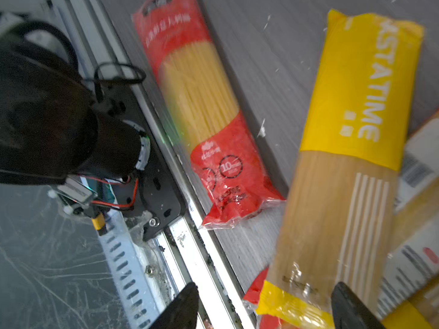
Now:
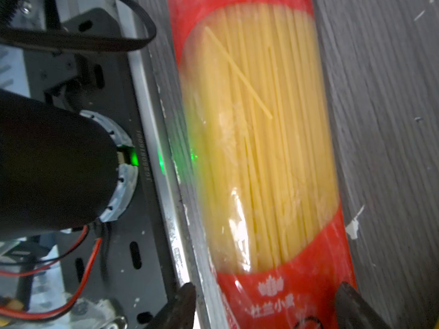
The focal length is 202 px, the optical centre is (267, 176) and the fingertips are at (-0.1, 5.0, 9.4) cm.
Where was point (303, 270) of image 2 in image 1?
[223, 137]
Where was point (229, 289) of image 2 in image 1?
[192, 155]
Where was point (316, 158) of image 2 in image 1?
[222, 91]
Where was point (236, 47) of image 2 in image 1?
[178, 65]
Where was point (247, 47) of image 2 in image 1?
[183, 63]
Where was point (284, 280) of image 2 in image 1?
[213, 142]
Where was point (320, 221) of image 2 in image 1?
[229, 118]
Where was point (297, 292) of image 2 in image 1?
[221, 145]
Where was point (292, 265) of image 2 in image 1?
[216, 136]
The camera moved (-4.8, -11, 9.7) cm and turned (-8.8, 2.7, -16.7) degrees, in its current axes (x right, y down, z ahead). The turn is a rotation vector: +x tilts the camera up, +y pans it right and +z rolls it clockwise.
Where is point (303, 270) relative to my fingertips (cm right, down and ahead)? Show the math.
Match in image 1: (223, 137)
Lens distortion: small
Corrected for the turn = (223, 137) rotated by (8.8, -2.7, 16.7) degrees = (229, 90)
Disparity in y = 90 - 270 = -180 px
Pixels from centre = 90 - 176 = -86 px
Depth = (focal length * move down - pixels from centre * move ahead) / disparity = (202 * (-11) - (-86) * 9.7) / (-180) = (-2222 - (-834.2)) / (-180) = -1387.8 / (-180) = 7.7 cm
Right of the camera: about 1.4 cm
Down from the camera: about 3.4 cm
From the fingertips = (right, down, depth) - fingertips = (1.4, 3.4, 7.7) - (-0.1, 5.0, 9.4) = (1.5, -1.6, -1.7) cm
Between the fingers? no
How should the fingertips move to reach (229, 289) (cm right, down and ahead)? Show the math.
Match in image 1: (192, 155)
Lens distortion: small
Corrected for the turn = (192, 155) rotated by (8.8, -2.7, 16.7) degrees = (192, 99)
Disparity in y = 99 - 289 = -190 px
Pixels from centre = 99 - 176 = -77 px
Depth = (focal length * move down - pixels from centre * move ahead) / disparity = (202 * (-11) - (-77) * 9.7) / (-190) = (-2222 - (-746.9)) / (-190) = -1475.1 / (-190) = 7.8 cm
Right of the camera: about -1.4 cm
Down from the camera: about 4.0 cm
From the fingertips = (right, down, depth) - fingertips = (-1.4, 4.0, 7.8) - (-0.1, 5.0, 9.4) = (-1.3, -1.0, -1.6) cm
Between the fingers? maybe
